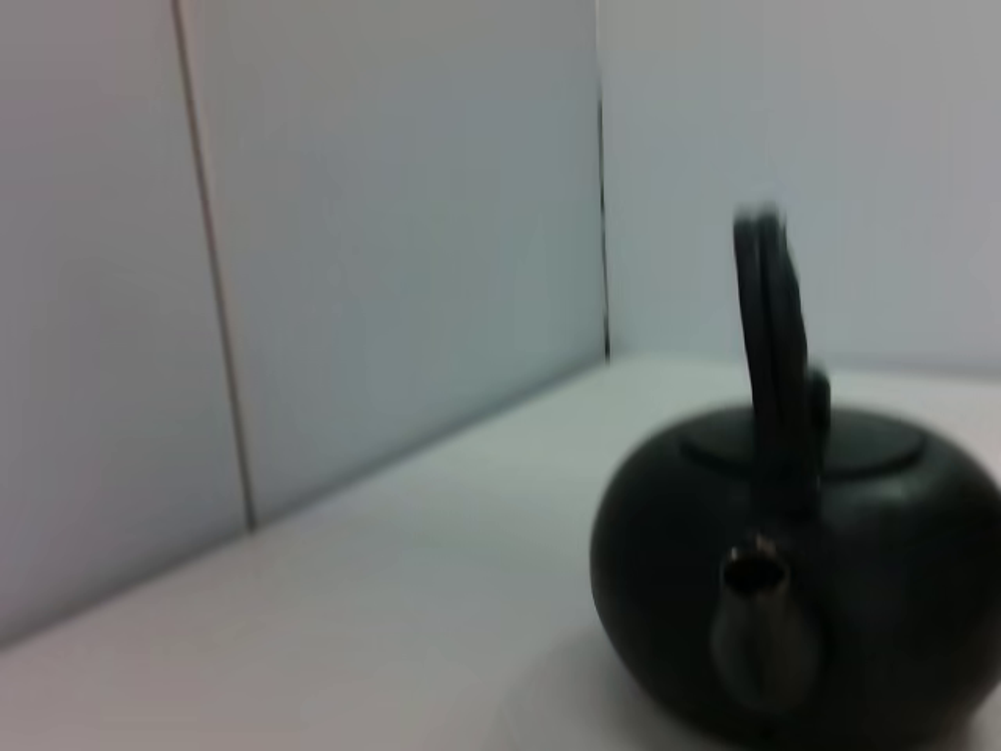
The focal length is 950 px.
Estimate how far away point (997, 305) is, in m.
0.645
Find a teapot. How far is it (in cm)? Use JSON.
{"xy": [798, 551], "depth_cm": 25.2}
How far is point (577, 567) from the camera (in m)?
0.424
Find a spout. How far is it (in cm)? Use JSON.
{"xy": [762, 642], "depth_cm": 22.4}
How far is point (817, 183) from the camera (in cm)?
68.4
